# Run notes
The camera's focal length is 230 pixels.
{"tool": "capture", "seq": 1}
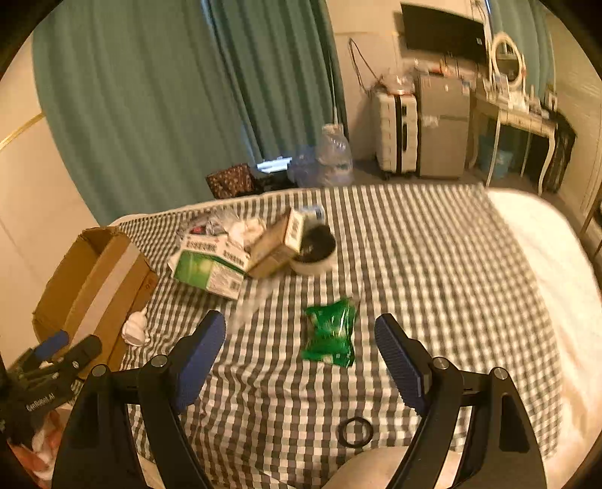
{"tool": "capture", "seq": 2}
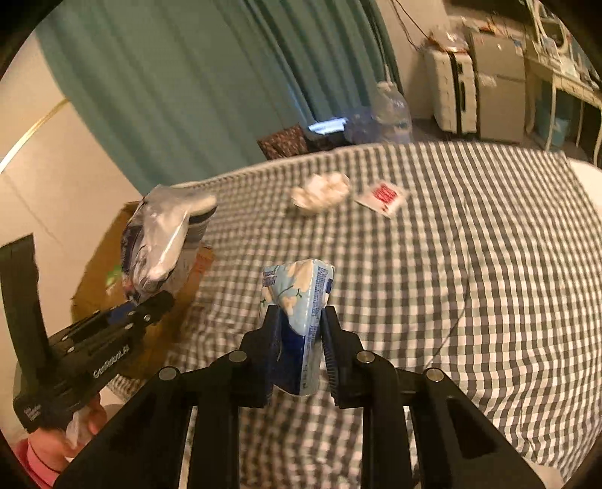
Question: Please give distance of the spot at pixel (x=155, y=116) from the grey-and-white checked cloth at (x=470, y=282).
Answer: 1048 mm

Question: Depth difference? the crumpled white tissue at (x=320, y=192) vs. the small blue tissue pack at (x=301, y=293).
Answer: 199 mm

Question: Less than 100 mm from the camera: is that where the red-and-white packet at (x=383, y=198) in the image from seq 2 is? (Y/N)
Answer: N

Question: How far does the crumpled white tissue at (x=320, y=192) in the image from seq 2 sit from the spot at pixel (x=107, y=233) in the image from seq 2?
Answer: 418 mm

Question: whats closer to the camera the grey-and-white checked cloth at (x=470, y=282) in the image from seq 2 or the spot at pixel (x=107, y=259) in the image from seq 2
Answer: the grey-and-white checked cloth at (x=470, y=282) in the image from seq 2

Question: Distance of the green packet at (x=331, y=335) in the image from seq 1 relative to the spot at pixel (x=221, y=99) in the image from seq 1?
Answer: 1820 mm

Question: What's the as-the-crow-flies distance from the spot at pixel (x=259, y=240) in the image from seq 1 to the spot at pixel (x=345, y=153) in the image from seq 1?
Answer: 1211 mm

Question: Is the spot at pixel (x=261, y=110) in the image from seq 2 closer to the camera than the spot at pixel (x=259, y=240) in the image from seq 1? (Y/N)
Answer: N

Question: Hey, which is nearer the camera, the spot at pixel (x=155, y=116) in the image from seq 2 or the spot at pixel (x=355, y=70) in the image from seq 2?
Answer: the spot at pixel (x=155, y=116) in the image from seq 2

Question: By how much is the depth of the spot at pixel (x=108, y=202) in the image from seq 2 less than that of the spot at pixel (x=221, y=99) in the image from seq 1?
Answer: 892 mm

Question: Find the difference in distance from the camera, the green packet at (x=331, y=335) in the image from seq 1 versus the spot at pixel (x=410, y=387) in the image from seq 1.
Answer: 185 mm

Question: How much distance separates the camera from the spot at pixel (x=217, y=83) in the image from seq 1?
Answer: 1321 mm

